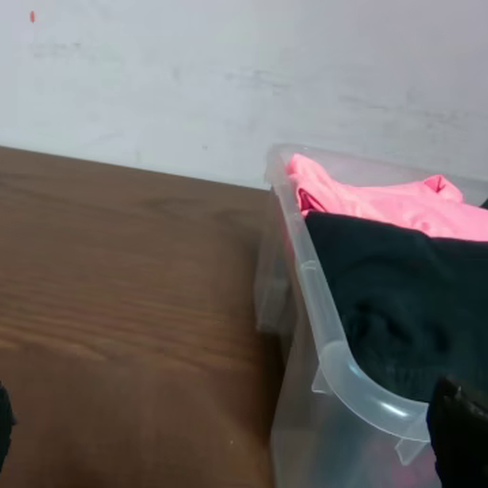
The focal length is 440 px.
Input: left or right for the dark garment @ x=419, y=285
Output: right
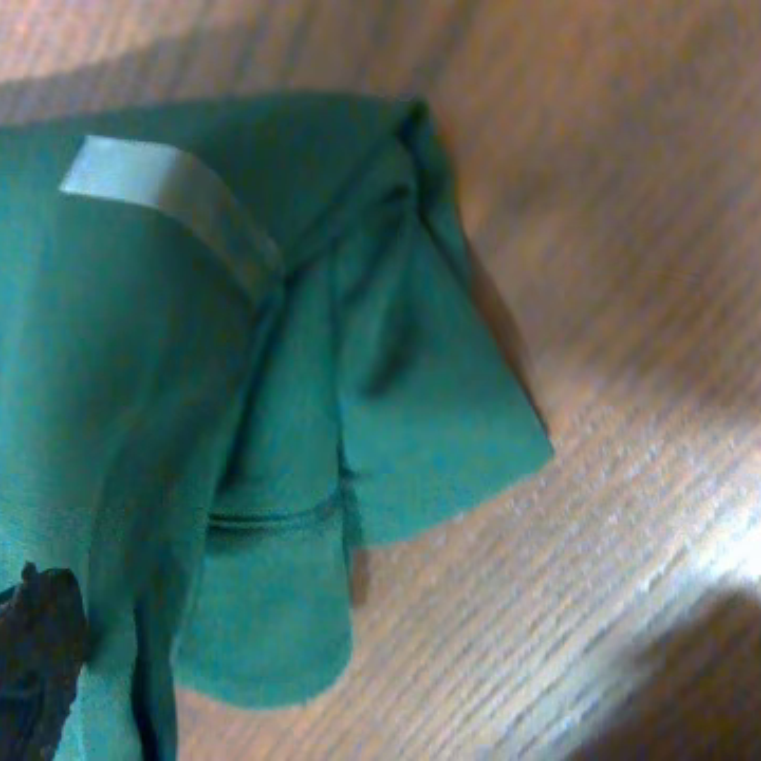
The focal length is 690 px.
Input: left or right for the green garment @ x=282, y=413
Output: left
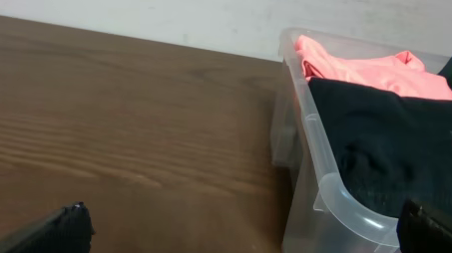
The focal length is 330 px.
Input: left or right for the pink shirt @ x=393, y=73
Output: right
